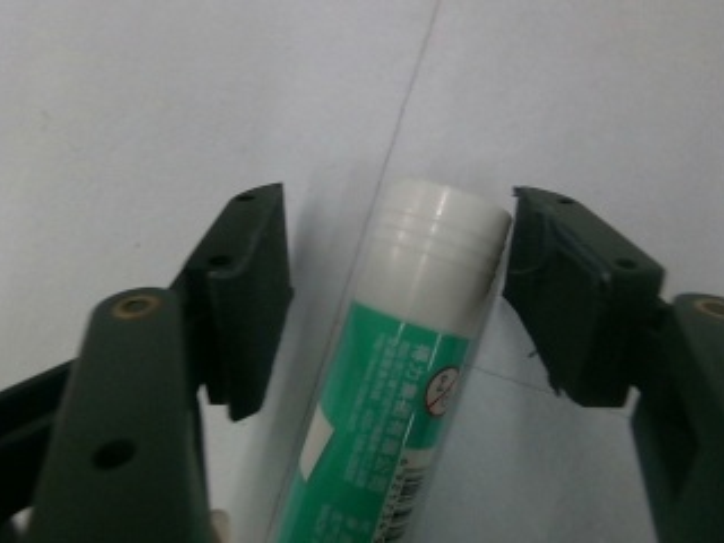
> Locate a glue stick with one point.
408,340
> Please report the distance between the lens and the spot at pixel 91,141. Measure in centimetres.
12.1
